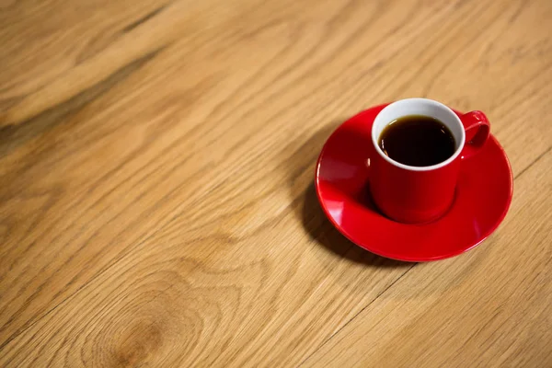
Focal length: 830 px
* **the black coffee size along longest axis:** 0.049 m
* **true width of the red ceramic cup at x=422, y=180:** 0.063 m
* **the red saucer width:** 0.125 m
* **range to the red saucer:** 0.526 m
